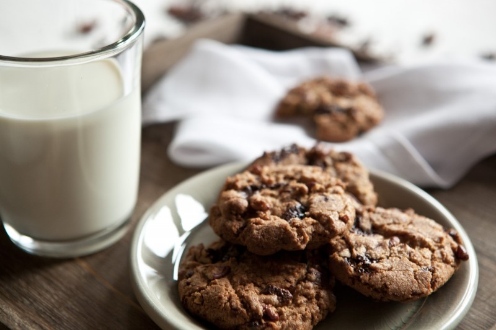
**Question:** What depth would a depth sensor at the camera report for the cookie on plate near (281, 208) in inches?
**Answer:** 15.6 in.

